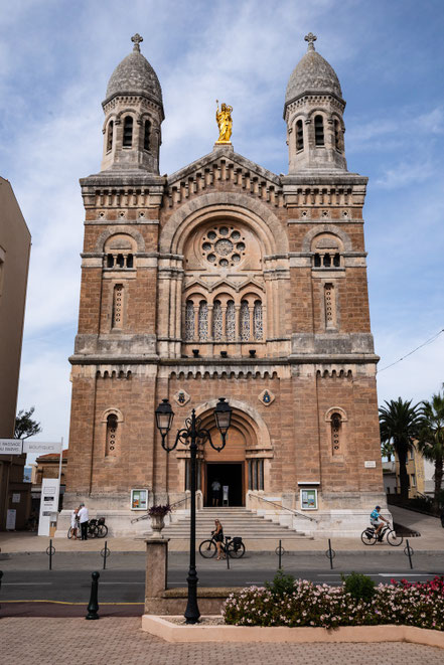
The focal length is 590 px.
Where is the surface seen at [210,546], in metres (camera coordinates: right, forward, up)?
(-0.44, 23.19, -8.47)

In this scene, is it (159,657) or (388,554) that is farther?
(388,554)

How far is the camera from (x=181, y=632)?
10586mm

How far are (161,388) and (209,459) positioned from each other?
14.8 feet

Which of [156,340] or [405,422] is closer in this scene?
[156,340]

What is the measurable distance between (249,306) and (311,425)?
7.39 meters

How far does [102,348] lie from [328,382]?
11.6 meters

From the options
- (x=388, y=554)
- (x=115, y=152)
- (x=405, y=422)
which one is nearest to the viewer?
(x=388, y=554)

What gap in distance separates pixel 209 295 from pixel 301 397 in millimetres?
7600

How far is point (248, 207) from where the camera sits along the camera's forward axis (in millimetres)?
32531

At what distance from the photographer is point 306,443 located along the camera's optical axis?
93.0 ft

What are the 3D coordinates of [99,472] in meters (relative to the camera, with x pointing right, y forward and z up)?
(-5.94, 28.39, -6.76)

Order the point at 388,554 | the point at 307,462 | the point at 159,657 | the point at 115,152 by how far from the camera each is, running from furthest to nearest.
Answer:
the point at 115,152
the point at 307,462
the point at 388,554
the point at 159,657

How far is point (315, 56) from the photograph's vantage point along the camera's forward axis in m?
35.4

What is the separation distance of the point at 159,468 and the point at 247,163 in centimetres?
1720

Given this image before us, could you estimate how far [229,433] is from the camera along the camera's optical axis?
3052 centimetres

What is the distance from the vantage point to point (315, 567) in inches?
743

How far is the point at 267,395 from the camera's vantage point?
29.5 metres

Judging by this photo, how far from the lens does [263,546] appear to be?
24578 mm

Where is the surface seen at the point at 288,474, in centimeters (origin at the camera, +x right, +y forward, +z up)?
(319, 2823, -682)

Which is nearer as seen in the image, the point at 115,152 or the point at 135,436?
the point at 135,436

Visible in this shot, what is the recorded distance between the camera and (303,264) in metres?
30.9

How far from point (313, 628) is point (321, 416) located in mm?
18699
